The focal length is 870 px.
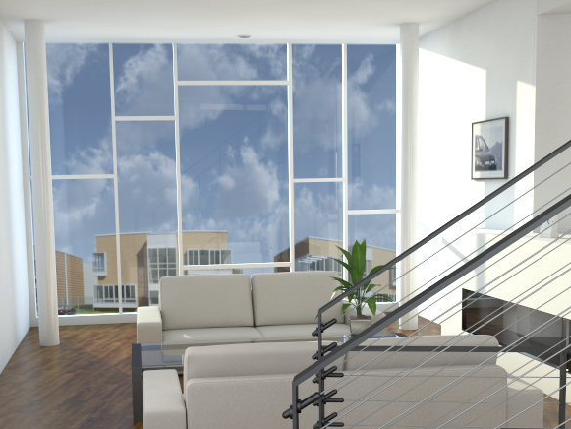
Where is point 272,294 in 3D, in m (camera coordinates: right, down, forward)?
(-0.09, 0.56, 6.02)

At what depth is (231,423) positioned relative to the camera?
129 inches

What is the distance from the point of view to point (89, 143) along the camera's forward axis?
24.7ft

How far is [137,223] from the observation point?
763 centimetres

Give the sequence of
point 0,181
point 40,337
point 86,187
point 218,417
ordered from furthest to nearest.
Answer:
point 86,187, point 40,337, point 0,181, point 218,417

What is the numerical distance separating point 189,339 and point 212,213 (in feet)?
8.10

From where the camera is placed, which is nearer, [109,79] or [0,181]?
[0,181]

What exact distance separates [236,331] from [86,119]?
2801 millimetres

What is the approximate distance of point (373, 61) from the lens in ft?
26.2

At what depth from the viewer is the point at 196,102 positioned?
7.70m

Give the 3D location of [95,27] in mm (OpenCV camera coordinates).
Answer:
(-1454, -1426, 6762)

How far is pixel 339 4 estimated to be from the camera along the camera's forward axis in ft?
20.2

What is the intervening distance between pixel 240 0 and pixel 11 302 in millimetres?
2671

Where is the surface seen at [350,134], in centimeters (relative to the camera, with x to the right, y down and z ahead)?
(58, -71, 797)

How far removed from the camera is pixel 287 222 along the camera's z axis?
789cm

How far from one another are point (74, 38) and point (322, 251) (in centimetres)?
282

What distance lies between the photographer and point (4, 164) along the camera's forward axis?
6.21m

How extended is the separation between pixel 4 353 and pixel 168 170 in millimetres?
2485

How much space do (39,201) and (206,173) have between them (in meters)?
1.73

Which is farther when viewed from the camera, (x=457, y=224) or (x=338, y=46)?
(x=338, y=46)

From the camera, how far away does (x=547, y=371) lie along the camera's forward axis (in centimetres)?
482

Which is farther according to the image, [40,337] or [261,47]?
[261,47]

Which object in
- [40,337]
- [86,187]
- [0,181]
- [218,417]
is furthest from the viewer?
[86,187]
